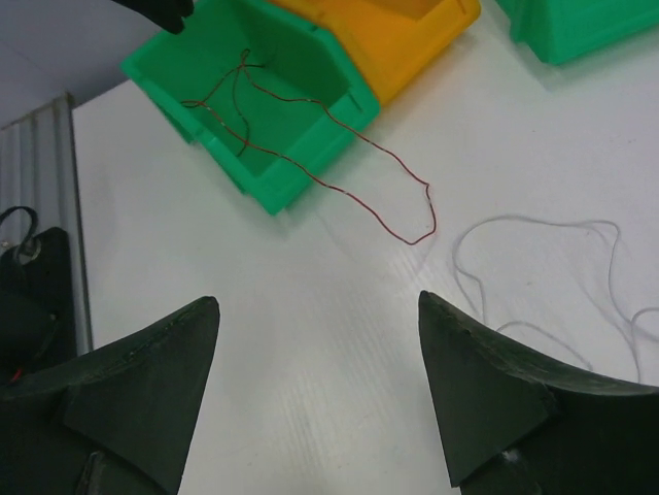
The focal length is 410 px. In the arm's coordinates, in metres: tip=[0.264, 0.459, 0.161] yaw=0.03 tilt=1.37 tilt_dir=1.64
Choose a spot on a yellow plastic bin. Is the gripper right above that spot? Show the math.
Yellow plastic bin: pixel (378, 33)
Where the gripper would land: (372, 374)
Offset right in the picture: about 0.028 m
Offset up in the picture: about 0.318 m
Picture right, in the arm's axes = (cos(yaw), sin(yaw)) = (cos(0.03), sin(0.03)) = (1.000, 0.030)
Picture up, in the arm's axes = (-sin(yaw), cos(yaw)) = (-0.030, 1.000)
Move = offset right * picture right + offset up * picture up = 0.028 * (1.000, 0.030) + 0.318 * (-0.030, 1.000) = (0.018, 0.319) m
Target = tip + move = (0.264, 0.459) + (0.018, 0.319) = (0.282, 0.778) m
Distance to move = sqrt(0.018^2 + 0.319^2) = 0.320 m
Lined up (within 0.02 m)? 0.320 >= 0.02, so no
